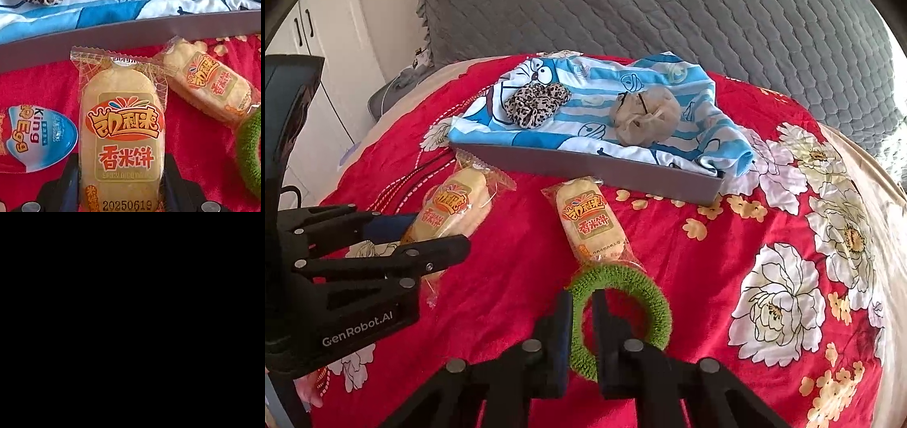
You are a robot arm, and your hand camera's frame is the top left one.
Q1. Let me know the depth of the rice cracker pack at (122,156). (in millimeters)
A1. 108 mm.

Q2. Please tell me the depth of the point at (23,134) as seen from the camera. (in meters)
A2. 0.150 m.

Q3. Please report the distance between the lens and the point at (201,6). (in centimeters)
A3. 20.6 cm.

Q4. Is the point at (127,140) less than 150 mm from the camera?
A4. Yes.

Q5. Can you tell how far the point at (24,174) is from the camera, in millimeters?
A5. 174 mm.

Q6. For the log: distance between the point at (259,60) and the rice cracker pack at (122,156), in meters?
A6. 0.191 m.

